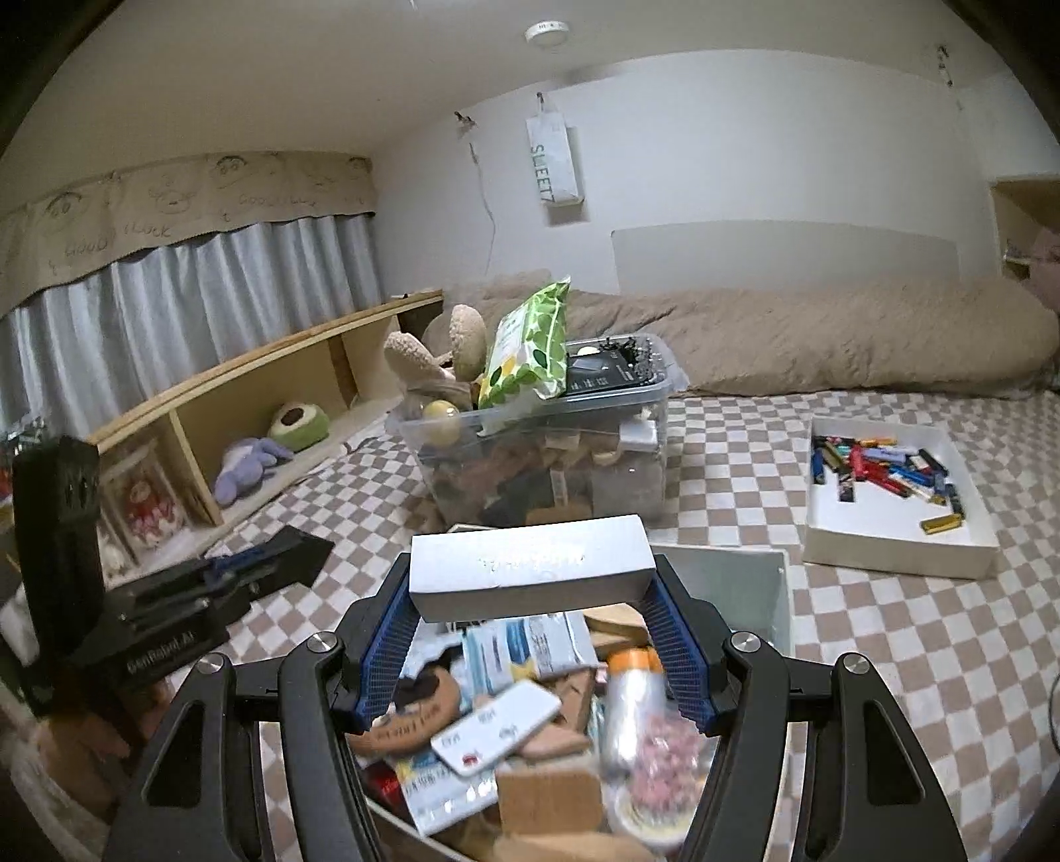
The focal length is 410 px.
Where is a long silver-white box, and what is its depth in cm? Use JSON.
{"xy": [530, 571], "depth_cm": 9.8}
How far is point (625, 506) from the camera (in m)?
0.530
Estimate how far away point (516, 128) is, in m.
0.979
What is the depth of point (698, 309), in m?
0.921
